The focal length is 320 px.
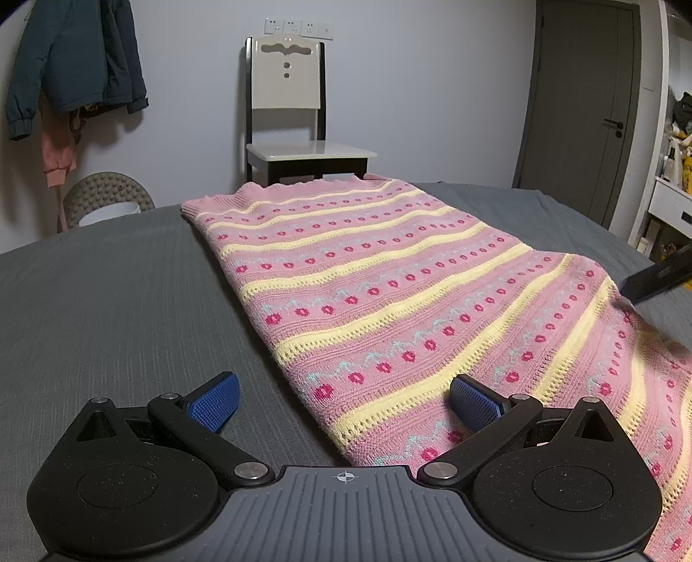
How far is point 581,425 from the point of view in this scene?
0.242 feet

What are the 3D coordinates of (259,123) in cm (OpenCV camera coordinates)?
(-38.6, -80.3, 128.0)

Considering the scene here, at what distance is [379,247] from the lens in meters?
0.271

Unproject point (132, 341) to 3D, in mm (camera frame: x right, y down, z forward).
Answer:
(-140, 26, 182)

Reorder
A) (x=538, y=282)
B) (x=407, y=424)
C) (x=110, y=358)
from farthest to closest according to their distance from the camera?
(x=538, y=282), (x=110, y=358), (x=407, y=424)

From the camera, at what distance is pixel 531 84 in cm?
178.8

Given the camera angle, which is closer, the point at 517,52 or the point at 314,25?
the point at 314,25

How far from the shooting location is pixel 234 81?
1153 millimetres

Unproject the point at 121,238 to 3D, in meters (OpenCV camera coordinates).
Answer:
(-0.239, -0.068, 0.285)

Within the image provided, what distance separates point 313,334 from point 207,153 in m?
1.456

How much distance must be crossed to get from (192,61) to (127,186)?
62.9cm

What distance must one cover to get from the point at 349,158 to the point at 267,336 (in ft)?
3.458

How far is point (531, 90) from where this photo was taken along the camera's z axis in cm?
180.9

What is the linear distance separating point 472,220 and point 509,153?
94.05 inches

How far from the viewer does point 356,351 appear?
0.547 ft

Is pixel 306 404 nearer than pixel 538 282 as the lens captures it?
Yes

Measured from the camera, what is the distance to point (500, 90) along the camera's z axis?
5.753 ft

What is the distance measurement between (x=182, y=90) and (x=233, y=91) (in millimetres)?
238

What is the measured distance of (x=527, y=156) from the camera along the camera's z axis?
209.7cm

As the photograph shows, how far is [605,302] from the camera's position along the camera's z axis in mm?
190

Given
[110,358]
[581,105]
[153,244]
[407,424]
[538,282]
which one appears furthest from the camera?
[581,105]

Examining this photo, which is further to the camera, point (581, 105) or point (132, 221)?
point (581, 105)

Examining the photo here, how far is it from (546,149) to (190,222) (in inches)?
100.74
